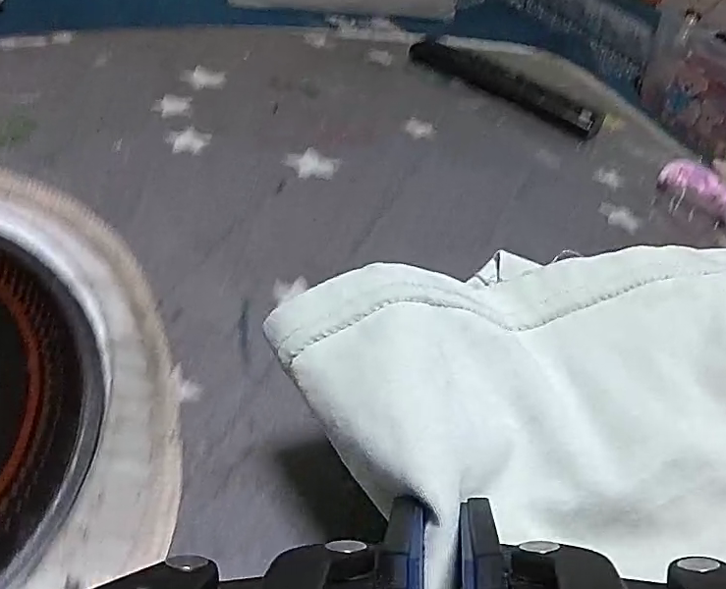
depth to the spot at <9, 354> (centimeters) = 25.7
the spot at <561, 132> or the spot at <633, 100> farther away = spot at <633, 100>
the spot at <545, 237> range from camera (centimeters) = 39.7
